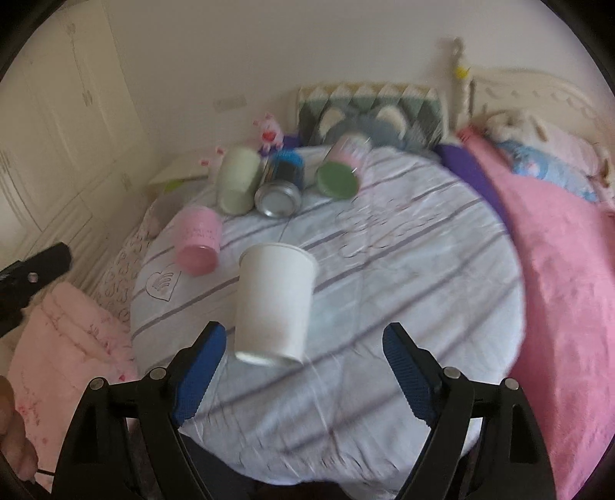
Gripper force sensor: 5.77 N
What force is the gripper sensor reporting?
The gripper sensor is reporting 5.77 N.
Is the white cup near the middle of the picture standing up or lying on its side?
The white cup is standing up.
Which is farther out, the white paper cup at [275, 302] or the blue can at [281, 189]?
blue can
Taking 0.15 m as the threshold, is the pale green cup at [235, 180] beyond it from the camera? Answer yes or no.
Yes.
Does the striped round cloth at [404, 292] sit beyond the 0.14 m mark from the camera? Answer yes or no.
Yes.
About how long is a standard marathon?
About 42.2 kilometres
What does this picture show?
It shows several cup-like containers on a shiny round table in a bedroom, with a black gripper in the foreground and pink bedding to the right.
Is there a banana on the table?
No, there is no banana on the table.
